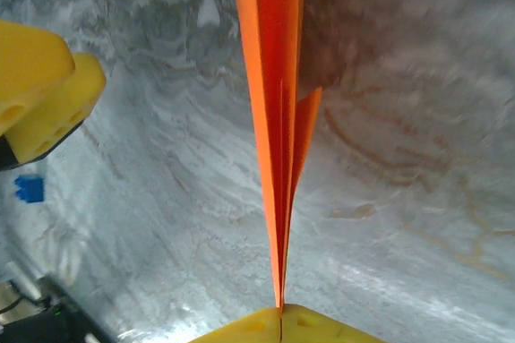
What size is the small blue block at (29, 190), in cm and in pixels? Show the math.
True span ≈ 3.6 cm
Opposite edges: (29, 175), (29, 202)
Span in the image = 202 − 175 = 27 px
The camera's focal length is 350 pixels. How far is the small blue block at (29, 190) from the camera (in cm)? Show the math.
Distance = focal length × true span ÷ span in the image = 350 × 3.6 ÷ 27 = 46.7 cm
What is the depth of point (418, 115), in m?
0.138
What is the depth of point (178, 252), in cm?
26.1
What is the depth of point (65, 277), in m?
0.437
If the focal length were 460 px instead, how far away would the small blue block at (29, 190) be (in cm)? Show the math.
Distance = focal length × true span ÷ span in the image = 460 × 3.6 ÷ 27 = 61.3 cm
